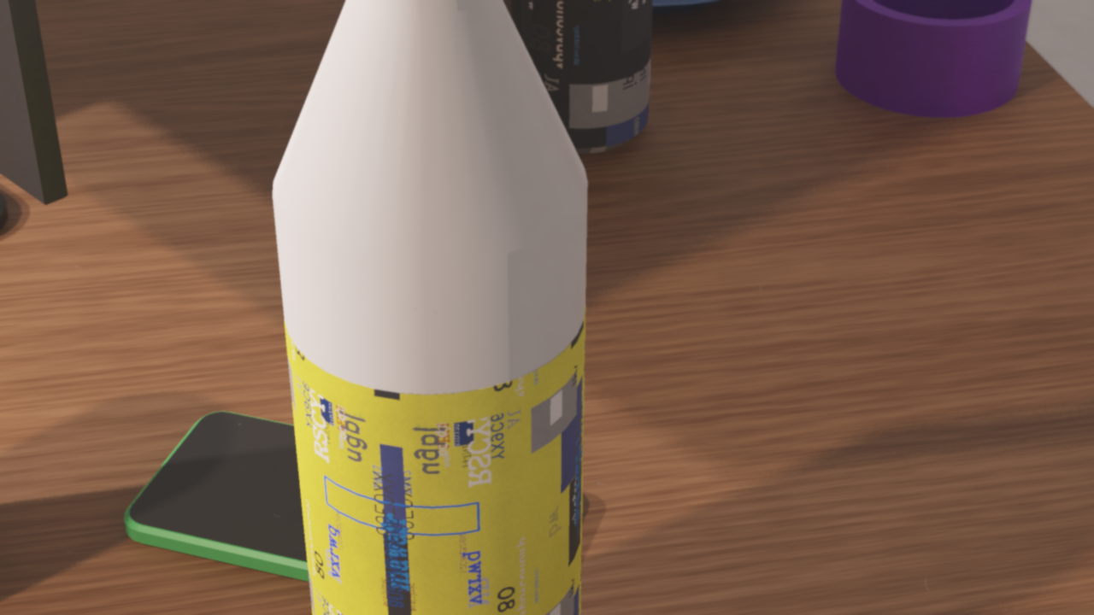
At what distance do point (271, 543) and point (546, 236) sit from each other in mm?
222

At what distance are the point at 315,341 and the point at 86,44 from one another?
0.55m

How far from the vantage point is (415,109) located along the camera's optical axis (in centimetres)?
39.4

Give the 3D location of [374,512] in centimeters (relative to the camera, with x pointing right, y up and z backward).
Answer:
(-4.3, -5.1, -44.4)

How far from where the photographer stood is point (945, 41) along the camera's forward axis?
0.84 metres

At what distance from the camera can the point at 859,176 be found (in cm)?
81.3

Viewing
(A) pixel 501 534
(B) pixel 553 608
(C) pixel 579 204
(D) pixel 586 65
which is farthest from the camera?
(D) pixel 586 65

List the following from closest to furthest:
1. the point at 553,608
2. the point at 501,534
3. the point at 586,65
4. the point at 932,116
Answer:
1. the point at 501,534
2. the point at 553,608
3. the point at 586,65
4. the point at 932,116

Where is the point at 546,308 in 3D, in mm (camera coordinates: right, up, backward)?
(0, 0, -422)

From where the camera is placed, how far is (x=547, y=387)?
435mm

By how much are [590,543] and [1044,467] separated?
168 millimetres

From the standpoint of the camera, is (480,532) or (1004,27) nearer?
(480,532)

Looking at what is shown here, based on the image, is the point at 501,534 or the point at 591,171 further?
the point at 591,171

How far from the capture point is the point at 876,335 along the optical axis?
2.318ft

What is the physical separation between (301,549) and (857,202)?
327mm

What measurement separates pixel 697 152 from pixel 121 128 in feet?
0.90

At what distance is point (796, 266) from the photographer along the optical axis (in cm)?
74.9

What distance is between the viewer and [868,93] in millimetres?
871

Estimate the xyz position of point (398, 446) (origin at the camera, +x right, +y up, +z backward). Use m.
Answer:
(-0.036, -0.034, -0.430)

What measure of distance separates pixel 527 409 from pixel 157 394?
0.28m

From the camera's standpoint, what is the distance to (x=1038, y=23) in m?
3.13

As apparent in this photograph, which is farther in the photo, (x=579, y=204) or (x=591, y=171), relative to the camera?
(x=591, y=171)

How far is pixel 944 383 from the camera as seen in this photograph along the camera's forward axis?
0.68 meters
